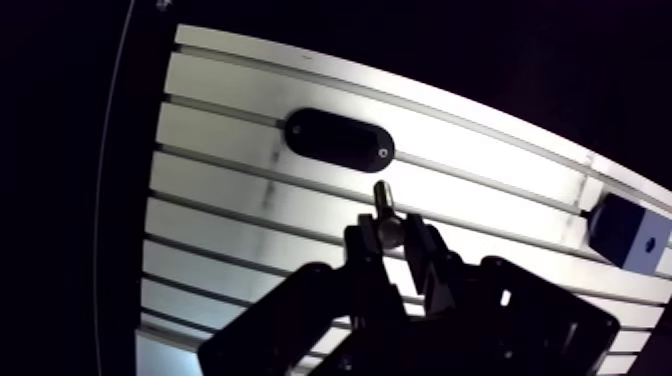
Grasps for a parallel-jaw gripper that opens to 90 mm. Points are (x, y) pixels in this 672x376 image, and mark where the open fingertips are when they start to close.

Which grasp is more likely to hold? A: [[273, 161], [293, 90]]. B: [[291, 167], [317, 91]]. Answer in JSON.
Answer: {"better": "B", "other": "slips"}

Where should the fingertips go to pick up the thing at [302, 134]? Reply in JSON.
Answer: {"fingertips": [[330, 175], [349, 104]]}

